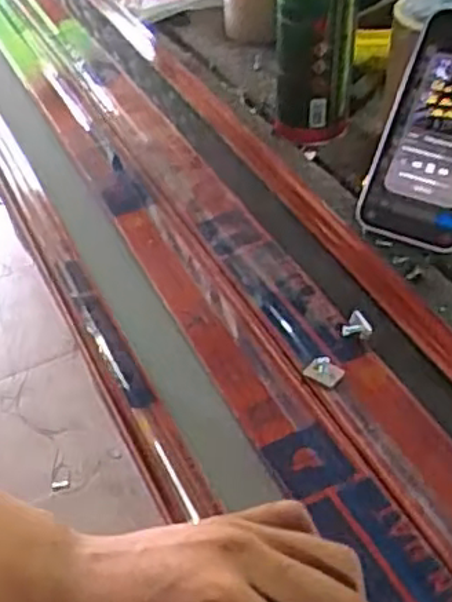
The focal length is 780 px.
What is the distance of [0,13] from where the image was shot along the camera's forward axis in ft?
3.237

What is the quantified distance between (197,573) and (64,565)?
0.209ft

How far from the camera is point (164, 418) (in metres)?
0.468

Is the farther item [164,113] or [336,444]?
[164,113]

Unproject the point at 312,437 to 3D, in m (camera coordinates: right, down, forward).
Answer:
(0.049, 0.080, 0.457)

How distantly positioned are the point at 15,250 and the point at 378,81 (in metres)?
1.713

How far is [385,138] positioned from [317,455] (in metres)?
0.279

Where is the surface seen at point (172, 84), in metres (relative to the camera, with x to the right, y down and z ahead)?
(-0.055, -0.212, 0.788)

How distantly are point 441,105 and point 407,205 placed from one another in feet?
0.241

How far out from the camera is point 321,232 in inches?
23.88

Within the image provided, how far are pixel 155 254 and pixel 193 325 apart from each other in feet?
0.300

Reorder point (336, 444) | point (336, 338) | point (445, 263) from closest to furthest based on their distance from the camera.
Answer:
point (336, 444) < point (336, 338) < point (445, 263)

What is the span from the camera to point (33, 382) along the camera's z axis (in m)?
1.944

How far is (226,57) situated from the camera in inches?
35.07

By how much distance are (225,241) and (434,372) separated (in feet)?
0.620

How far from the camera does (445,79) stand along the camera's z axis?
0.593 meters

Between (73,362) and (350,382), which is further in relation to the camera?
(73,362)

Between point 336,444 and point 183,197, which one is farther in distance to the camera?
point 183,197

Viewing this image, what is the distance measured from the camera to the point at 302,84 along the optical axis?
70.3cm

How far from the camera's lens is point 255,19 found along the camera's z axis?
0.857 metres

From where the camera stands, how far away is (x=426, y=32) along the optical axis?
23.52 inches

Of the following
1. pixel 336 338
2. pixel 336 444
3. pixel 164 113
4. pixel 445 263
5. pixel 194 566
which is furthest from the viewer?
pixel 164 113

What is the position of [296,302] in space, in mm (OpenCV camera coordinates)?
(47, 2, 544)
